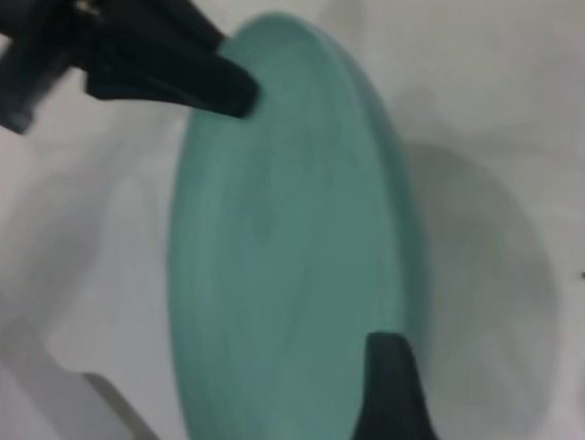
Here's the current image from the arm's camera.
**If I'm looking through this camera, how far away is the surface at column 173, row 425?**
~43.5 centimeters

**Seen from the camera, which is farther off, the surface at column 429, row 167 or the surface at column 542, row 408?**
the surface at column 429, row 167

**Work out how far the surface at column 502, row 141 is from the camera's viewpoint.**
~36.3 centimeters

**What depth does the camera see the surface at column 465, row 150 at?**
~37.3 centimeters

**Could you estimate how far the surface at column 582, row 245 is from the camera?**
~32.9 centimeters

